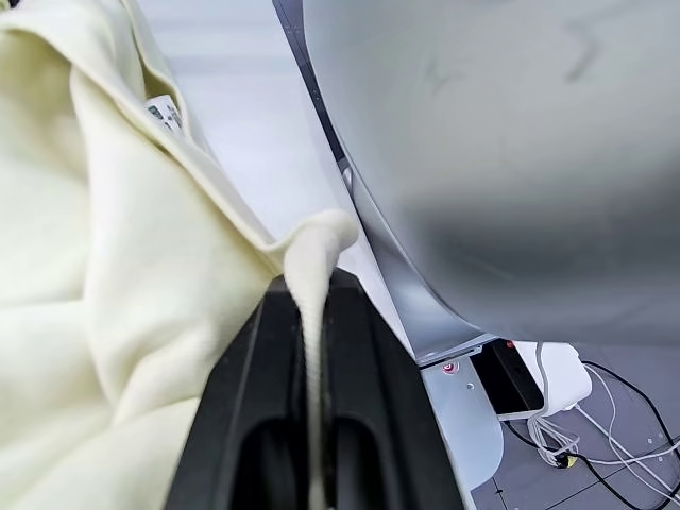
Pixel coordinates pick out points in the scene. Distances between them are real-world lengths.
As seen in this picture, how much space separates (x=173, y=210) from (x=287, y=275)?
0.131 ft

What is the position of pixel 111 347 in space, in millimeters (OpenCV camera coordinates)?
(-51, 18, 72)

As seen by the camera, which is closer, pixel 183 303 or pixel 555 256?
pixel 555 256

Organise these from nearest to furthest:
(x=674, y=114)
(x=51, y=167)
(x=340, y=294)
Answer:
(x=674, y=114) → (x=340, y=294) → (x=51, y=167)

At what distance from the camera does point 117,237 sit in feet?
0.258

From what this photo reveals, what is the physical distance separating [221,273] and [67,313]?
0.126ft

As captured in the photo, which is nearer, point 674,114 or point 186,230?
point 674,114

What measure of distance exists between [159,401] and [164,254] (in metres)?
0.034

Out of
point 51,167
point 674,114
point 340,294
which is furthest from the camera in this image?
point 51,167

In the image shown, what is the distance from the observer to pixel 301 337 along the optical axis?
6.3cm

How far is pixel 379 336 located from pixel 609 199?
4.2cm

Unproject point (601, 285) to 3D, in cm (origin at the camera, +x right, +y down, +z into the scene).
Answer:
(3.8, 0.2, 4.6)

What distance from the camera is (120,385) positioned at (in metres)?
0.073

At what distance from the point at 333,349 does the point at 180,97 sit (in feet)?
0.481

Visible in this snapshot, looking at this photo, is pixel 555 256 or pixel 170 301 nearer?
pixel 555 256

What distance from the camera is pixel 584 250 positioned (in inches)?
1.78

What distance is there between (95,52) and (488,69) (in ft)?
0.361

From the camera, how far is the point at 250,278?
0.084 metres

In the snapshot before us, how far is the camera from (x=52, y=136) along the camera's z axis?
0.101 meters

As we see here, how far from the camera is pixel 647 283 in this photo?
0.042 metres

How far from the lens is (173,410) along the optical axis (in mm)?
68

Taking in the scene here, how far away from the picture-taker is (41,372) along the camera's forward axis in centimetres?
7.5

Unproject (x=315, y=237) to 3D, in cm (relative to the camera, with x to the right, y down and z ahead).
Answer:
(-0.6, -0.8, 8.5)
